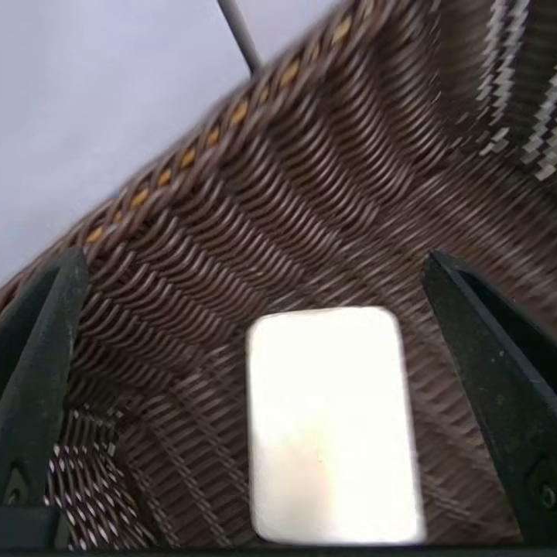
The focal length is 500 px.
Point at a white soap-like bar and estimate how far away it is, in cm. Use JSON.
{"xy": [334, 426], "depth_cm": 18.4}
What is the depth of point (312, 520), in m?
0.177
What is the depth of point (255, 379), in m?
0.198
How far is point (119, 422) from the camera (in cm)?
24.7
